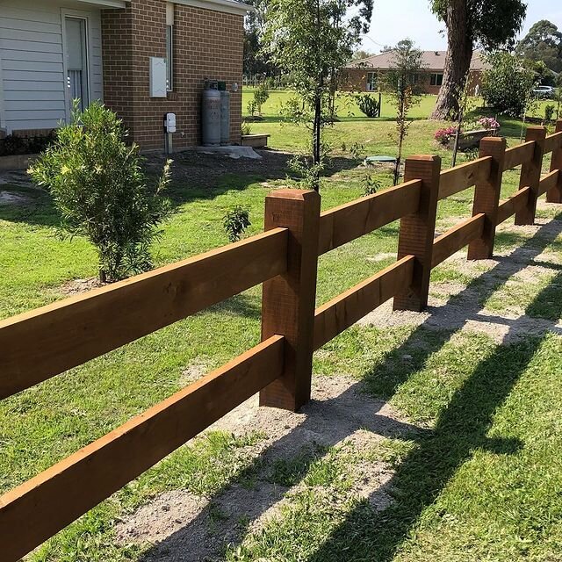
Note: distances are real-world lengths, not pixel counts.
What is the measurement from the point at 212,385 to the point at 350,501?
0.74 m

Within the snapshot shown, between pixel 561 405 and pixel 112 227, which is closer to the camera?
pixel 561 405

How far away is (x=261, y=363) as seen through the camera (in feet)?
10.8

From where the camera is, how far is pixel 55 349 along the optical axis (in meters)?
2.03

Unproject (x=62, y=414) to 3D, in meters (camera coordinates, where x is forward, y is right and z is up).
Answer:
(3.62, -1.14, -0.70)

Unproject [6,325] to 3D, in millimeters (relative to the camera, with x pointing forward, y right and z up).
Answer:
(1868, -738, -119)

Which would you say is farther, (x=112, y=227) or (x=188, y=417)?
(x=112, y=227)

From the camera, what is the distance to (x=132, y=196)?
18.3 feet

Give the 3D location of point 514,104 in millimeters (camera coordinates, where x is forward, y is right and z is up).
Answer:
(28359, 9520, 7225)

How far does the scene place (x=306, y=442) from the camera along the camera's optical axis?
3.35 metres

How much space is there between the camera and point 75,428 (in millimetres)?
3475

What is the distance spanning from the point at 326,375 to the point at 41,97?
11164 mm

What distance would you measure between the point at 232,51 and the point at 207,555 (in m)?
16.4

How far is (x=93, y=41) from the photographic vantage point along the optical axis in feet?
46.7

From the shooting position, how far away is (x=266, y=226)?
3.36 meters

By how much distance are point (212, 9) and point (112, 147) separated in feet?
39.6

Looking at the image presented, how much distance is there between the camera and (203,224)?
337 inches

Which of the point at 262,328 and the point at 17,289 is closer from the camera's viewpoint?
the point at 262,328

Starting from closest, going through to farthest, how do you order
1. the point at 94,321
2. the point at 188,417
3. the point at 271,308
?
the point at 94,321, the point at 188,417, the point at 271,308

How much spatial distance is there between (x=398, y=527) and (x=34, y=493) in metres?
1.39

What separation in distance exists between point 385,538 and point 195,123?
14.7 meters

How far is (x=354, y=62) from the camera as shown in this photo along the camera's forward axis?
12.9 metres

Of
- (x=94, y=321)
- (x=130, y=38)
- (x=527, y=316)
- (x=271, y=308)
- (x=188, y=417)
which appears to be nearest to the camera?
(x=94, y=321)
